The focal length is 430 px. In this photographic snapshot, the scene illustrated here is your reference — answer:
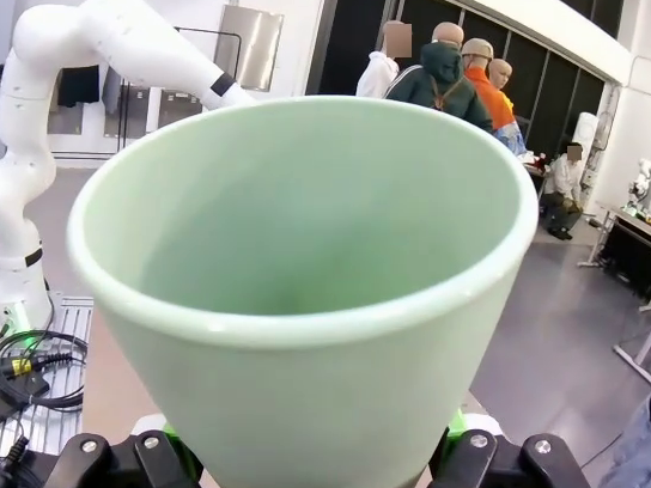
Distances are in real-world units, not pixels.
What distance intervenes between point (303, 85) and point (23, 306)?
12.275 feet

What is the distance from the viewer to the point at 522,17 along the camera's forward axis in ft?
13.361

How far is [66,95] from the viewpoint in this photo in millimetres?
3156

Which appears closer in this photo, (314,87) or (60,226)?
(60,226)

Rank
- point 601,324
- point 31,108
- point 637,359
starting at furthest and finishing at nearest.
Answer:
point 601,324, point 637,359, point 31,108

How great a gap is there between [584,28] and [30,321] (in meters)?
6.092

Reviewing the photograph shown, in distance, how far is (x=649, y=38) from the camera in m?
4.295

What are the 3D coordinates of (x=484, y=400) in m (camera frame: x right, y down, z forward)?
(0.798, 0.779, 1.996)

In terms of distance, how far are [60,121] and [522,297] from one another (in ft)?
13.868

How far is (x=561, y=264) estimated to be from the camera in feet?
13.110

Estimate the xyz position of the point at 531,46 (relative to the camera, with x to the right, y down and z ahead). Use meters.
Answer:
(2.586, -2.477, 4.651)

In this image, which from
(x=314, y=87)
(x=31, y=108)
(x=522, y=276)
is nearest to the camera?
(x=31, y=108)

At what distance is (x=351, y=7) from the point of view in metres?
3.851

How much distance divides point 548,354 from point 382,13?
3482 millimetres

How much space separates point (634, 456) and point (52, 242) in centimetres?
303.9

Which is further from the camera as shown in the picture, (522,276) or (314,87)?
(314,87)

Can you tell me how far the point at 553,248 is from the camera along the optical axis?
14.470ft

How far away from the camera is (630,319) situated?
3.176m

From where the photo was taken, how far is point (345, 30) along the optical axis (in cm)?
395.5

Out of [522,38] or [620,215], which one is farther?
[522,38]

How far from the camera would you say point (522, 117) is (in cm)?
511.0

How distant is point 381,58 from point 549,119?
4141 millimetres

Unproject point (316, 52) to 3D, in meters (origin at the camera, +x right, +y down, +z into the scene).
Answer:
(-0.081, -1.867, 3.967)
